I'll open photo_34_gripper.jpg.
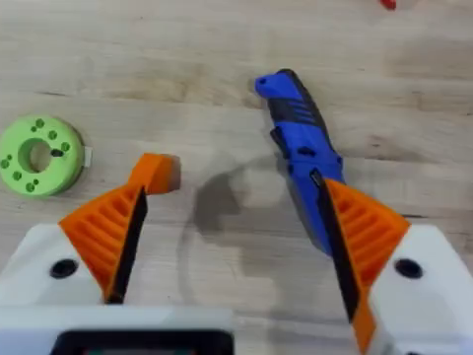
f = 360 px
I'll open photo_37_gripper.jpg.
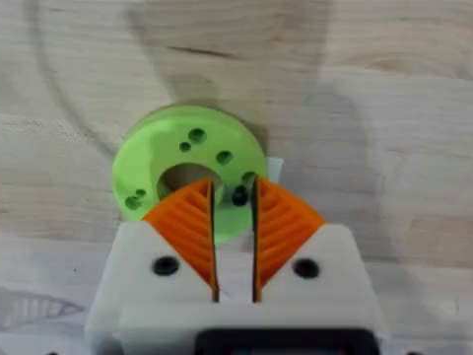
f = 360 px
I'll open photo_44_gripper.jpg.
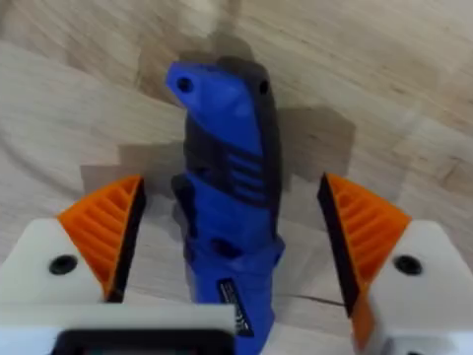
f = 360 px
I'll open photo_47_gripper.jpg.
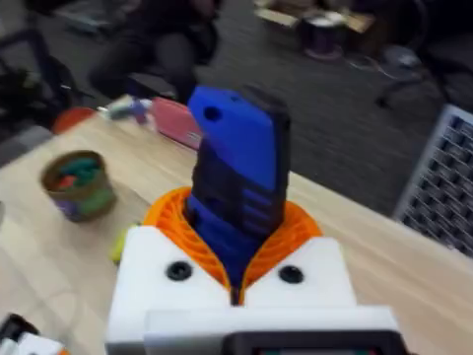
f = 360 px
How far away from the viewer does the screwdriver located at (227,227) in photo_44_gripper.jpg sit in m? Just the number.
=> 0.178
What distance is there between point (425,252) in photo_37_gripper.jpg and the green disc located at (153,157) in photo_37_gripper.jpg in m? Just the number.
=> 0.207
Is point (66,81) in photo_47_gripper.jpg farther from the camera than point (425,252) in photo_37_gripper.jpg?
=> Yes.
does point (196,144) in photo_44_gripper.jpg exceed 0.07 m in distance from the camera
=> Yes.
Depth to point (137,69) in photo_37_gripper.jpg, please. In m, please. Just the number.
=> 0.184
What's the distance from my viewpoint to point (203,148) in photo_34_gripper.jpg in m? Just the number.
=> 0.396
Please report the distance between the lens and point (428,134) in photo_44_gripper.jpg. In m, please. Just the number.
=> 0.208
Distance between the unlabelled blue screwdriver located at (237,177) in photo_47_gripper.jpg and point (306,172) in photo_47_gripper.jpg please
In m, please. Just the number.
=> 2.061
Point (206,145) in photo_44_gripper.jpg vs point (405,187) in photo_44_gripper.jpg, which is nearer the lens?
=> point (206,145) in photo_44_gripper.jpg
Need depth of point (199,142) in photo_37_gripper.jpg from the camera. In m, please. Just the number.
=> 0.188
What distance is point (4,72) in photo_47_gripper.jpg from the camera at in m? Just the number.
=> 2.483
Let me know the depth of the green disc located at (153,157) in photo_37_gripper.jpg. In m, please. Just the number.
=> 0.190
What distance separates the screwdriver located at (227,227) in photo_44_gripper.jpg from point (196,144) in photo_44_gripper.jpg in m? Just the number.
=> 0.045
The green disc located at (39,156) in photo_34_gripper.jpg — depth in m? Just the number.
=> 0.397
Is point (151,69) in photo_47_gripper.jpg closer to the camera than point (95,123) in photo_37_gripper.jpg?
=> No.
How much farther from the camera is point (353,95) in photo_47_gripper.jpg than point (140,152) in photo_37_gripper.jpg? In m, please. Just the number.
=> 2.545
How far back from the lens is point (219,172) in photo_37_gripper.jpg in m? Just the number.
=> 0.210
